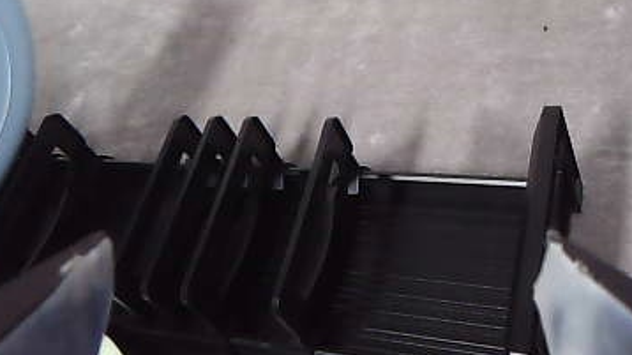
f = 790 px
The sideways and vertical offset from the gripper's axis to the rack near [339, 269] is 0.7 centimeters to the right and 16.6 centimeters down.
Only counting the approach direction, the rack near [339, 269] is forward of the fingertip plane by 24.9 centimeters.
